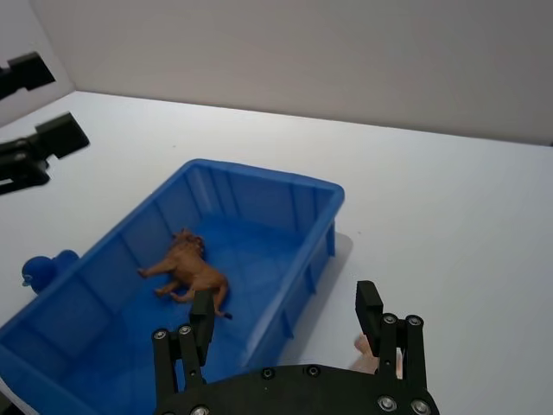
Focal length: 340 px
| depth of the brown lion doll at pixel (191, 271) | 0.306m |
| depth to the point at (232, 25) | 0.508m |
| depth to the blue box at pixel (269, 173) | 0.329m |
